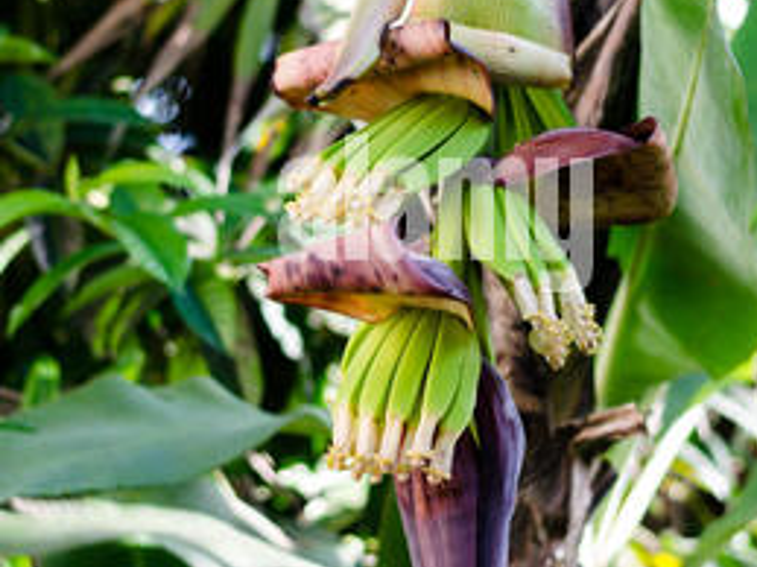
Q: Depth reading at the green leaf at (714, 197)?
[a] 2.80 m
[b] 1.98 m
[c] 1.41 m
A: [c] 1.41 m
Q: depth from camera for the spot at pixel (384, 170)
[a] 1.84 m
[b] 1.20 m
A: [b] 1.20 m
Q: Let me know whether the green banana at (407, 387) is farther from the camera than 2 m.
[a] No
[b] Yes
A: [a] No
Q: Looking at this photo, what's the depth of the banana flower?
[a] 0.56 m
[b] 1.18 m
[c] 2.46 m
A: [b] 1.18 m
Q: What's the distance to the banana bunch at (387, 162) from the camera position?
[a] 0.48 m
[b] 1.92 m
[c] 1.21 m
[d] 0.76 m
A: [c] 1.21 m
